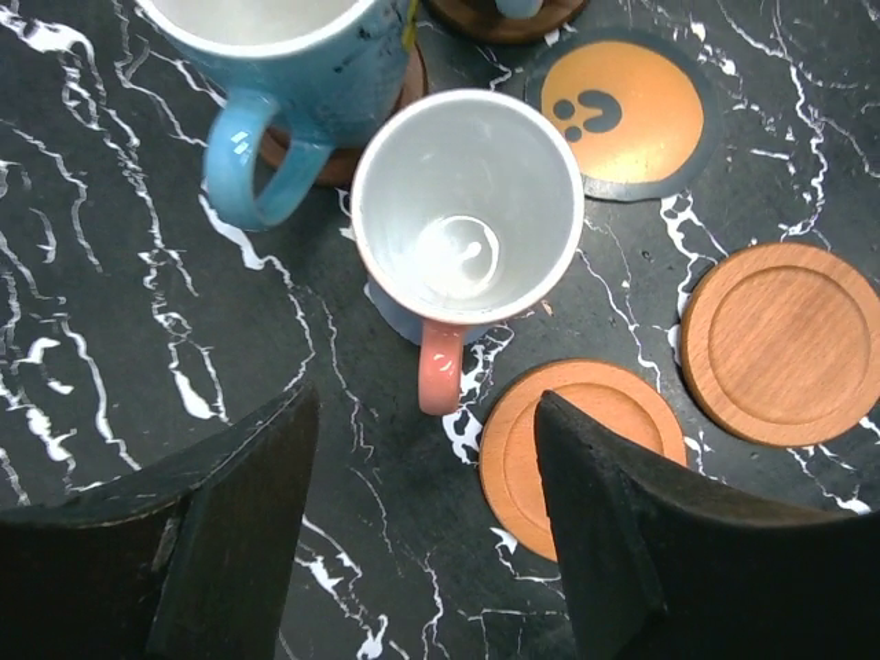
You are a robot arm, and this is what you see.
Query: Work out how far the light blue cup located at <312, 69> is from the camera's viewpoint. In m, please. Number only.
Result: 0.151
Query: aligned with the light blue cup located at <312, 69> within 0.03 metres?
Result: No.
Query: remaining end effector advance to the orange coaster located at <780, 323> (m)? Number only.
Result: 0.073
Query: need to line the fingers up with the orange coaster located at <780, 323>, which way, left or right?
Result: right
